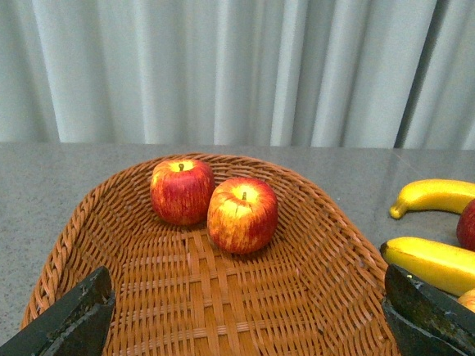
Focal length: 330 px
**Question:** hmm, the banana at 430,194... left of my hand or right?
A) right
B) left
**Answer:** A

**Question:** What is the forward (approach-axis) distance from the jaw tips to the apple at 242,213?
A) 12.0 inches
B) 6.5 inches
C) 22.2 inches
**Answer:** B

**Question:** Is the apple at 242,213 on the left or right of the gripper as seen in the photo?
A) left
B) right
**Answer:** B

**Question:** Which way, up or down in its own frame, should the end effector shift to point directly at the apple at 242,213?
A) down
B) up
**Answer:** A

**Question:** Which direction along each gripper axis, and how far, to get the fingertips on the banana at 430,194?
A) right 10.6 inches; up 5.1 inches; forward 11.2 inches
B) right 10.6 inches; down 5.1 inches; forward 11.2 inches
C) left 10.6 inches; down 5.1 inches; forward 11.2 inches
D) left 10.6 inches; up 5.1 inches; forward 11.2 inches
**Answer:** B

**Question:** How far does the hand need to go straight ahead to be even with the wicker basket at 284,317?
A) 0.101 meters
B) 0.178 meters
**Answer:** A

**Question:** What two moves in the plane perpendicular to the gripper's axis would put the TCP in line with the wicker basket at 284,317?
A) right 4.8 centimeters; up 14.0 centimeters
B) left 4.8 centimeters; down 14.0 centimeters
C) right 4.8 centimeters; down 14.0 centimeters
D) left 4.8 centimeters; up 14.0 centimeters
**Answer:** C

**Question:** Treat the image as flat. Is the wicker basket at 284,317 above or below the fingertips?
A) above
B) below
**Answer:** B

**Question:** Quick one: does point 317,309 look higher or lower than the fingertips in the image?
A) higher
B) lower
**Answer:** B

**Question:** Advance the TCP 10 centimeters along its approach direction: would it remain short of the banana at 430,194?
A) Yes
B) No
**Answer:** A

